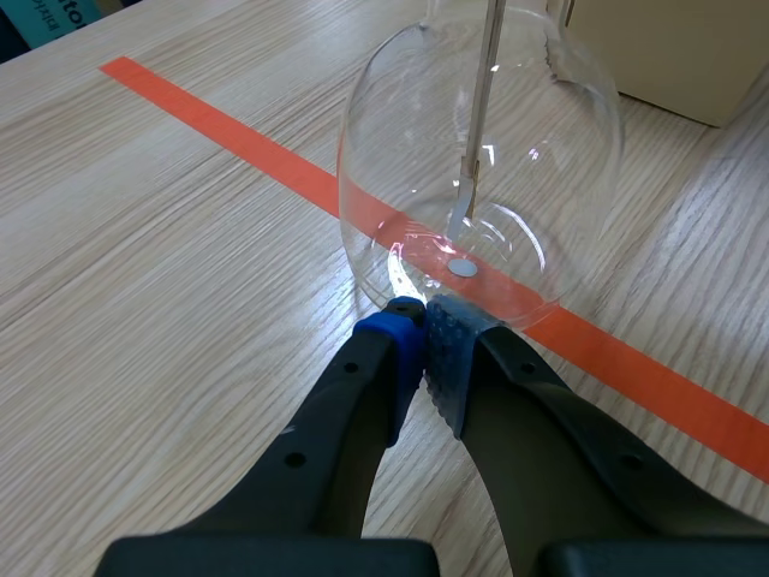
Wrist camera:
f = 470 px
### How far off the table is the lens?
161 mm.

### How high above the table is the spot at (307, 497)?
86 mm.

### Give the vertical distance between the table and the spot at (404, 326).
50 mm.

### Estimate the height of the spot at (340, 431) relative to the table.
76 mm.

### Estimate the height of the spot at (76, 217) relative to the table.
0 mm.

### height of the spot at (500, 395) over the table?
58 mm.

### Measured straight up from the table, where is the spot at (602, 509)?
78 mm.

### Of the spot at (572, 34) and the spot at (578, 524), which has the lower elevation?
The spot at (572, 34).

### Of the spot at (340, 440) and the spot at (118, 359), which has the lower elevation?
The spot at (118, 359).

